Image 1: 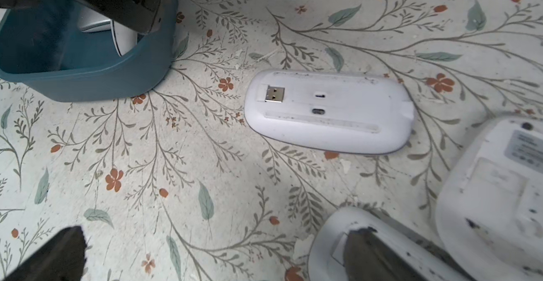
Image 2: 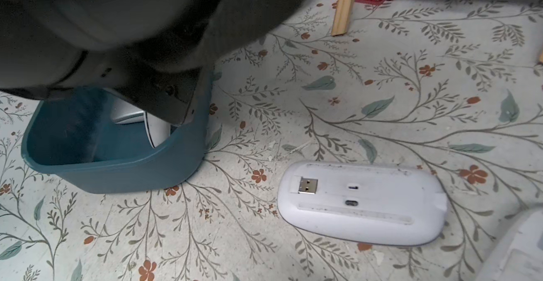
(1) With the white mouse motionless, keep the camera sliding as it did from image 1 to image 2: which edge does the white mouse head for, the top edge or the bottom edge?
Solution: the bottom edge
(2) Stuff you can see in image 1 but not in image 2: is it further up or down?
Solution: down
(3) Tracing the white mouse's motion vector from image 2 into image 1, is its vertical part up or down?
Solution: up
